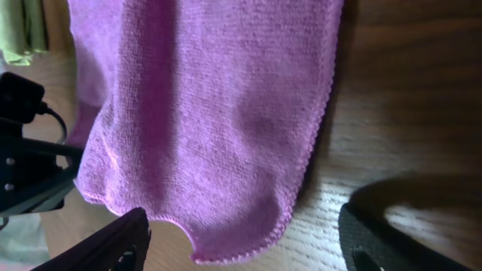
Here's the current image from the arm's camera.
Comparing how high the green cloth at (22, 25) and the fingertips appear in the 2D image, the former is higher.
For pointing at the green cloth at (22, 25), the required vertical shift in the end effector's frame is up.
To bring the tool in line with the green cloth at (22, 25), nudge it left.
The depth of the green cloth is 319 millimeters.
